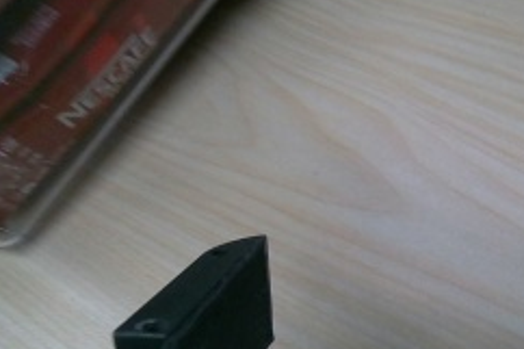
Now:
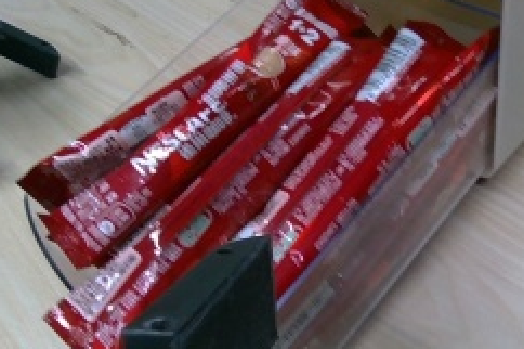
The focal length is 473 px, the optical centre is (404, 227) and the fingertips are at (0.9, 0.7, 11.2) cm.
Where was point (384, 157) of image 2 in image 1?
out of view
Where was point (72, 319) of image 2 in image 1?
out of view
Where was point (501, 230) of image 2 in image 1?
[301, 27]
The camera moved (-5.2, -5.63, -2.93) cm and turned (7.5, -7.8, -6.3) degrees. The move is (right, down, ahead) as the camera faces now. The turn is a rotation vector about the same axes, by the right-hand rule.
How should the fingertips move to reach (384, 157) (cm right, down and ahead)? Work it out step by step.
Match in image 1: out of view, so can't triangulate
Depth ~ 15.3 cm
Right of the camera = (x - centre x) * depth / focal length = (384 - 404) * 15.3 / 473 = -0.6 cm
Down from the camera = (y - centre y) * depth / focal length = (157 - 227) * 15.3 / 473 = -2.3 cm
Offset = (right, down, depth) - fingertips = (-0.6, -2.3, 15.3) - (0.9, 0.7, 11.2) = (-1.5, -3.0, 4.1) cm
Between the fingers? no
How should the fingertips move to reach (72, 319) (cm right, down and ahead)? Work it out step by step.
Match in image 1: out of view, so can't triangulate
Depth ~ 14.0 cm
Right of the camera = (x - centre x) * depth / focal length = (72 - 404) * 14.0 / 473 = -9.8 cm
Down from the camera = (y - centre y) * depth / focal length = (319 - 227) * 14.0 / 473 = 2.7 cm
Offset = (right, down, depth) - fingertips = (-9.8, 2.7, 14.0) - (0.9, 0.7, 11.2) = (-10.7, 2.0, 2.8) cm
Between the fingers? no
